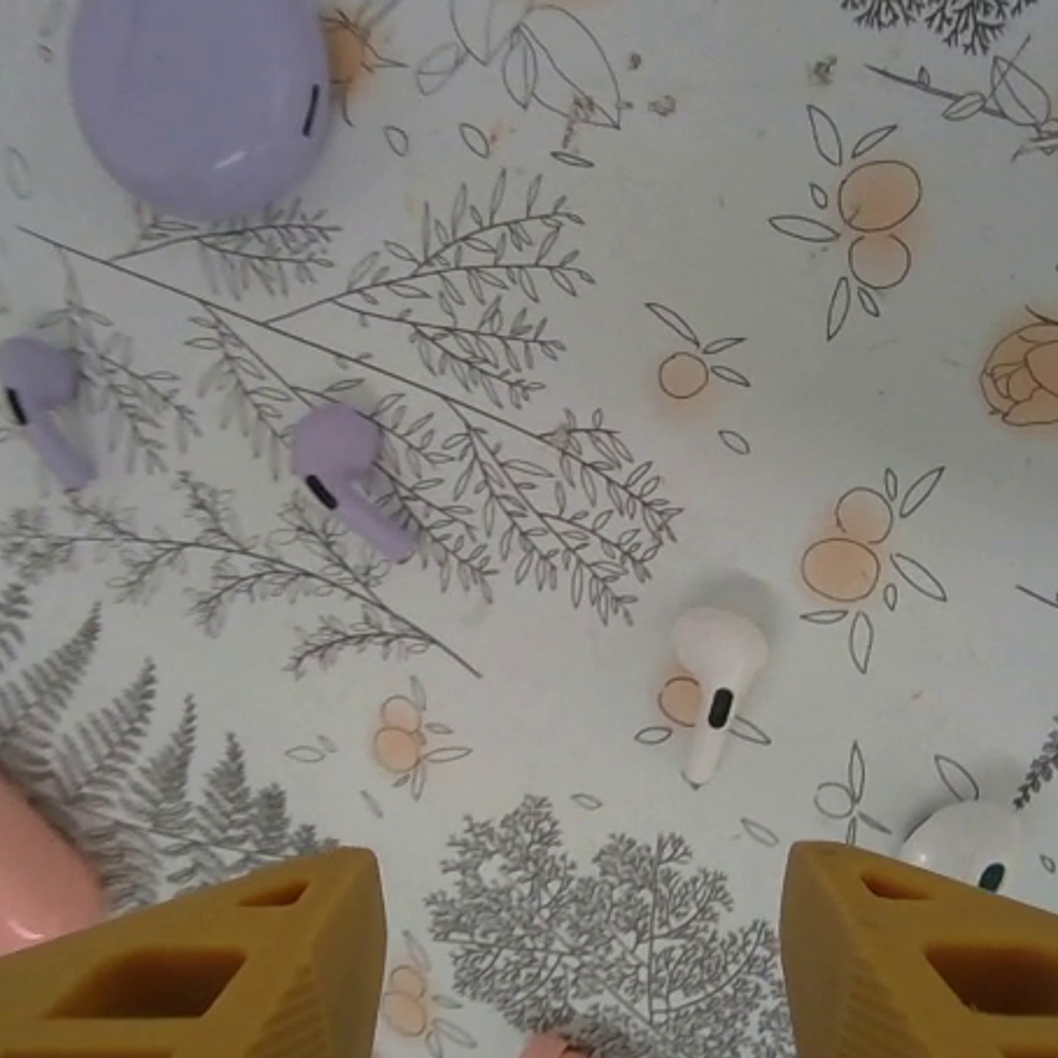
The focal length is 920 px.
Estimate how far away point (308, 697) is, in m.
0.19
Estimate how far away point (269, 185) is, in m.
0.17
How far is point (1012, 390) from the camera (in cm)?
14.6
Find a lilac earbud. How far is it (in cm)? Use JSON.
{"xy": [334, 441], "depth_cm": 17.3}
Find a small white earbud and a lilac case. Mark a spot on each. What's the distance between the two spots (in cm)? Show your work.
Small white earbud: pixel (718, 642), depth ~ 15.7 cm
Lilac case: pixel (199, 94), depth ~ 15.8 cm
Gap across the image ~ 13.1 cm
Depth gap = 15.8 - 15.7 = 0.1 cm
Distance = sqrt(gap across the image**2 + depth gap**2) = sqrt(13.1**2 + 0.1**2) = 13.1 cm
